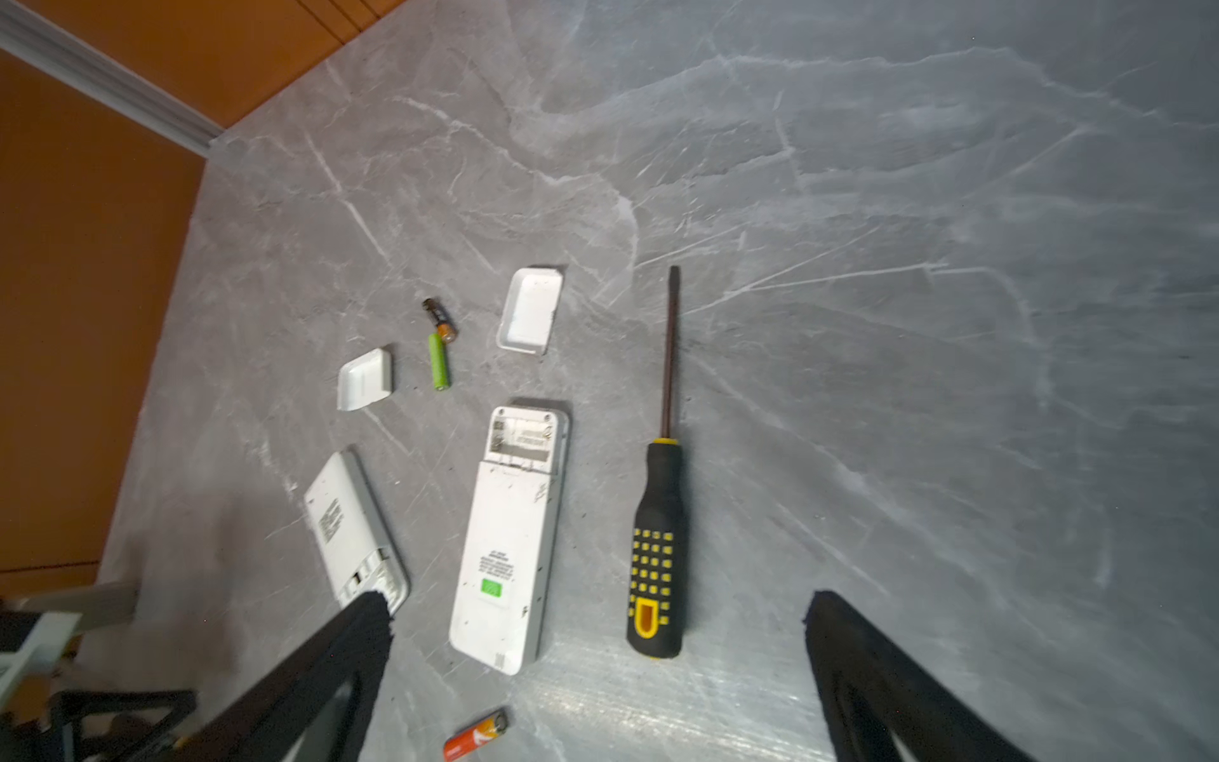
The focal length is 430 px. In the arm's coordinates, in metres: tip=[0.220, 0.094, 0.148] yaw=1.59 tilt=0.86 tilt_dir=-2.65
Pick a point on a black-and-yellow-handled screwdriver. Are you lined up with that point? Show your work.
Black-and-yellow-handled screwdriver: pixel (659, 528)
Where the gripper would land if lowered straight down: (722, 548)
Error right in the picture ≈ -0.023 m
Error up in the picture ≈ 0.010 m
Picture right, in the arm's axes = (cos(yaw), sin(yaw)) = (cos(1.59), sin(1.59)) = (-0.019, 1.000)
Picture up, in the arm's axes = (-sin(yaw), cos(yaw)) = (-1.000, -0.019)
Move = error right · picture right + error up · picture up = -0.023 · (-0.019, 1.000) + 0.010 · (-1.000, -0.019) = (-0.010, -0.023) m
New position = tip + move = (0.220, 0.094) + (-0.010, -0.023) = (0.210, 0.071) m
Distance to move = √((-0.010)² + (-0.023)²) = 0.025 m
Lined up (within 0.02 m)? 0.025 ≥ 0.02, so no
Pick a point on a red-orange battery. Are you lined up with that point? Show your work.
Red-orange battery: pixel (477, 735)
Where the gripper would land if lowered straight down: (722, 548)
Error right in the picture ≈ -0.142 m
Error up in the picture ≈ -0.097 m
Picture right, in the arm's axes = (cos(yaw), sin(yaw)) = (cos(1.59), sin(1.59)) = (-0.019, 1.000)
Picture up, in the arm's axes = (-sin(yaw), cos(yaw)) = (-1.000, -0.019)
Move = error right · picture right + error up · picture up = -0.142 · (-0.019, 1.000) + (-0.097) · (-1.000, -0.019) = (0.100, -0.140) m
New position = tip + move = (0.220, 0.094) + (0.100, -0.140) = (0.320, -0.046) m
Distance to move = √(0.100² + (-0.140)²) = 0.172 m
Lined up (within 0.02 m)? 0.172 ≥ 0.02, so no
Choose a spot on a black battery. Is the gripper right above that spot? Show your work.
Black battery: pixel (437, 316)
Where the gripper would land if lowered straight down: (722, 548)
Error right in the picture ≈ -0.205 m
Error up in the picture ≈ 0.153 m
Picture right, in the arm's axes = (cos(yaw), sin(yaw)) = (cos(1.59), sin(1.59)) = (-0.019, 1.000)
Picture up, in the arm's axes = (-sin(yaw), cos(yaw)) = (-1.000, -0.019)
Move = error right · picture right + error up · picture up = -0.205 · (-0.019, 1.000) + 0.153 · (-1.000, -0.019) = (-0.149, -0.208) m
New position = tip + move = (0.220, 0.094) + (-0.149, -0.208) = (0.071, -0.114) m
Distance to move = √((-0.149)² + (-0.208)²) = 0.256 m
Lined up (within 0.02 m)? 0.256 ≥ 0.02, so no
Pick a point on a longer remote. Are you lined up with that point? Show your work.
Longer remote: pixel (512, 534)
Where the gripper would land if lowered straight down: (722, 548)
Error right in the picture ≈ -0.117 m
Error up in the picture ≈ 0.004 m
Picture right, in the arm's axes = (cos(yaw), sin(yaw)) = (cos(1.59), sin(1.59)) = (-0.019, 1.000)
Picture up, in the arm's axes = (-sin(yaw), cos(yaw)) = (-1.000, -0.019)
Move = error right · picture right + error up · picture up = -0.117 · (-0.019, 1.000) + 0.004 · (-1.000, -0.019) = (-0.002, -0.117) m
New position = tip + move = (0.220, 0.094) + (-0.002, -0.117) = (0.218, -0.023) m
Distance to move = √((-0.002)² + (-0.117)²) = 0.117 m
Lined up (within 0.02 m)? 0.117 ≥ 0.02, so no
